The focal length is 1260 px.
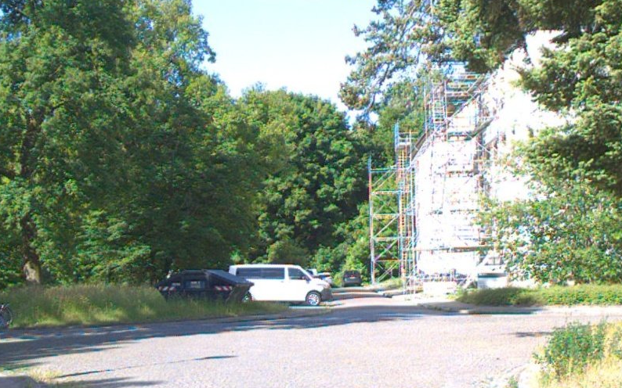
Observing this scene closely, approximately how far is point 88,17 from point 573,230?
1067 inches

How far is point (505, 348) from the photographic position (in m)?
24.8

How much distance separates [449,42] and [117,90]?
42.8 metres

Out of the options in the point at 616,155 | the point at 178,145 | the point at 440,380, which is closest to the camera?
the point at 440,380

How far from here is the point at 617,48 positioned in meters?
19.5

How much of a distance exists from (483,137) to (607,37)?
51010mm

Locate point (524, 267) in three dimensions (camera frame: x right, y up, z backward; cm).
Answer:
(845, -280, -4993)

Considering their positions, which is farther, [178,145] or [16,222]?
[178,145]

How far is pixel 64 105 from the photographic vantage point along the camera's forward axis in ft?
213

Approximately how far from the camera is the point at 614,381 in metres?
13.8

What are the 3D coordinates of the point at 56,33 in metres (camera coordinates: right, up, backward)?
(-12.39, 7.43, -62.34)

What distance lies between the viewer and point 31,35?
60.9 meters

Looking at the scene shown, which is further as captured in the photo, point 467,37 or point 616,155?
point 467,37

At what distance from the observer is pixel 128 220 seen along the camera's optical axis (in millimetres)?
77464

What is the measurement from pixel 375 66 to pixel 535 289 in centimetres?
2606

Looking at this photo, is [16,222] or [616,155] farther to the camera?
[16,222]

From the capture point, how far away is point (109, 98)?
62463 mm

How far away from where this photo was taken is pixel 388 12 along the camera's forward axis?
2639 centimetres

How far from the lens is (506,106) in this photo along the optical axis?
62.2 metres

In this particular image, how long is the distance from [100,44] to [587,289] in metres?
28.9

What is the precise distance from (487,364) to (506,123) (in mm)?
42684

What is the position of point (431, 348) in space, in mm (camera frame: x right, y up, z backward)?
(2397, -2931, -25014)

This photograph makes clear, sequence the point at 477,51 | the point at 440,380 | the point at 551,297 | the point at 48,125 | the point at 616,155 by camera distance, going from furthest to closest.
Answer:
1. the point at 48,125
2. the point at 551,297
3. the point at 477,51
4. the point at 616,155
5. the point at 440,380
